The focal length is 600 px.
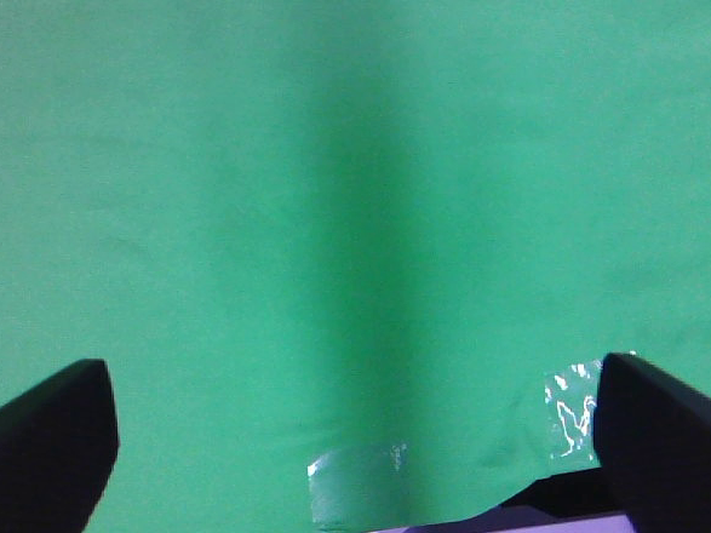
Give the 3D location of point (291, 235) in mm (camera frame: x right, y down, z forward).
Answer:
(-38, -18, 353)

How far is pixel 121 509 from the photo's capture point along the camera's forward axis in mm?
364

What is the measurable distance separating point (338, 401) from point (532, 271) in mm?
143

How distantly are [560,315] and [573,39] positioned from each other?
0.167 m

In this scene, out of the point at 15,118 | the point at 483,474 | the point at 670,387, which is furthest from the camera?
the point at 483,474

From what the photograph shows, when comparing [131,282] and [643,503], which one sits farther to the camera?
[131,282]

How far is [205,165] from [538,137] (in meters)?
0.198

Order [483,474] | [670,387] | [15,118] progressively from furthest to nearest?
[483,474] → [15,118] → [670,387]

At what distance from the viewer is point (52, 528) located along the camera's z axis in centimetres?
9.9

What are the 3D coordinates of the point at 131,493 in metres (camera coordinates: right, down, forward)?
(-0.133, 0.134, 0.363)

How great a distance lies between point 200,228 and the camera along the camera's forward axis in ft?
1.142

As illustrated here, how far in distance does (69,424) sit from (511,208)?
30.3 cm

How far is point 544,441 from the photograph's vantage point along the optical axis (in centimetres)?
38.2

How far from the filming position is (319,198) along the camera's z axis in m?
0.352

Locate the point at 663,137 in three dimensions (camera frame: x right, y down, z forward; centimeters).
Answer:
(18.8, -7.9, 36.5)

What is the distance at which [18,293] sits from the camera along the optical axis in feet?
1.129

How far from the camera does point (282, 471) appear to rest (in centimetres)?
36.9

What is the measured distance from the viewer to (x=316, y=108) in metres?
0.345

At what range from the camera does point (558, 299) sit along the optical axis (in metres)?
0.372

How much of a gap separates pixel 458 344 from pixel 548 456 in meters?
0.093

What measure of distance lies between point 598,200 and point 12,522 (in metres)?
0.350

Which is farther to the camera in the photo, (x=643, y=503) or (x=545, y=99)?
(x=545, y=99)

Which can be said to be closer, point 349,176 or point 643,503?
point 643,503
